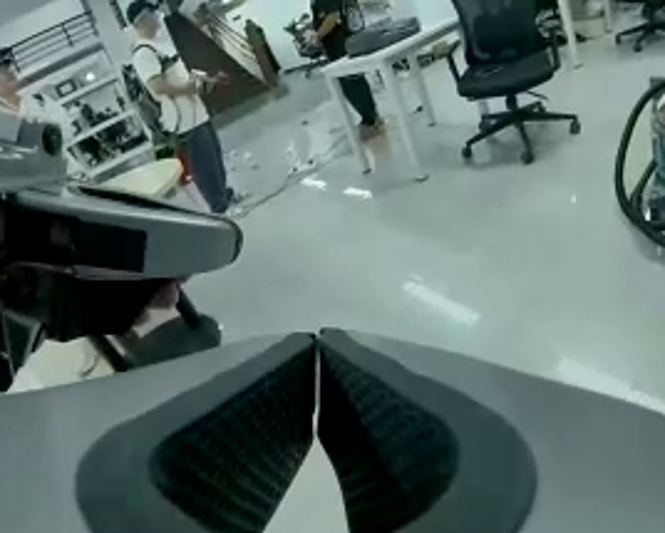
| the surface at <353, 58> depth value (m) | 1.92 |
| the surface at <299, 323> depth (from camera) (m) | 1.60 |
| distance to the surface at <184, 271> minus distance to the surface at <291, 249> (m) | -1.91 |
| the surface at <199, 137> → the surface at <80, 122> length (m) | 2.18 |
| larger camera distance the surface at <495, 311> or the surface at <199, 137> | surface at <199, 137> |
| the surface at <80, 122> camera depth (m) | 3.41 |
